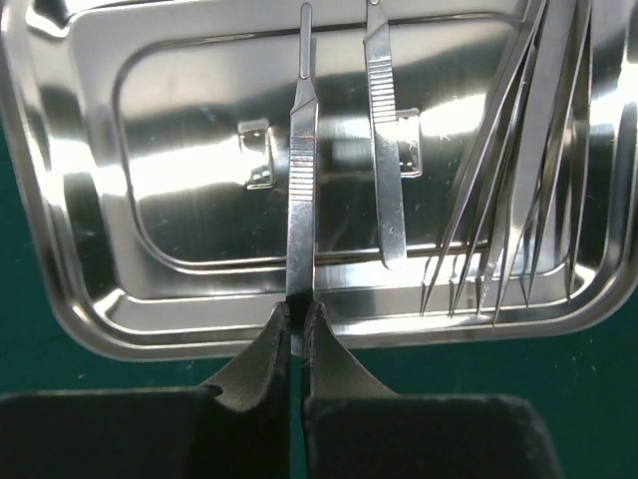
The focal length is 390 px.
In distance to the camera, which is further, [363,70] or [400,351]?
[400,351]

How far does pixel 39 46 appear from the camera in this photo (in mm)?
152

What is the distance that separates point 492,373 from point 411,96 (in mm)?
130

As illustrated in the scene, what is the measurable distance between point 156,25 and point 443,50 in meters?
0.11

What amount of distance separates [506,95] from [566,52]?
2.6cm

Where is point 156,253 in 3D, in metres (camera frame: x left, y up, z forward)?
(0.075, -0.005, 0.172)

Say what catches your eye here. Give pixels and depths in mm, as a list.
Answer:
- steel tray (179, 130): 160 mm
- flat steel handle (301, 190): 146 mm

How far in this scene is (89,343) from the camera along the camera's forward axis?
17.9 cm

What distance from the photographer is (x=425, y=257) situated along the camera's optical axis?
16.9 centimetres

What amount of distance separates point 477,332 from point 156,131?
0.16 m

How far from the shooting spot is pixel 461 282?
0.558ft

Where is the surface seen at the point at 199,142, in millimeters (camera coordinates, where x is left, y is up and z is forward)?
(52, 42, 160)

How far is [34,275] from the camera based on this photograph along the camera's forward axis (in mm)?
176

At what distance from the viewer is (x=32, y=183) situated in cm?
16.4

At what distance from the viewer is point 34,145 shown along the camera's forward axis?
161 millimetres

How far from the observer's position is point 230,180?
164 mm

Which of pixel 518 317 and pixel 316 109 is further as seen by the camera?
pixel 518 317
